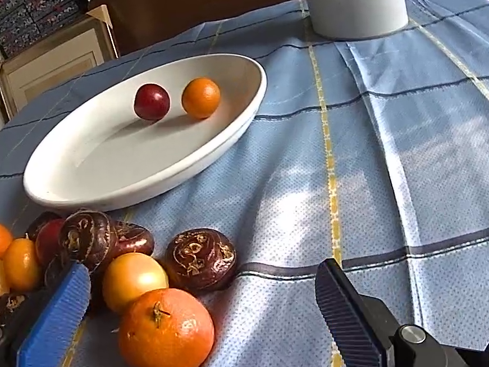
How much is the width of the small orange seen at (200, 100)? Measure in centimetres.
About 3.7 cm.
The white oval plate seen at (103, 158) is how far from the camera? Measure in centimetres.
About 34.8 cm.
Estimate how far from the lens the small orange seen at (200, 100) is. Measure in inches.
About 13.0 in.
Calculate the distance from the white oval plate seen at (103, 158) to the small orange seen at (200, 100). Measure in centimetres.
About 11.6 cm.
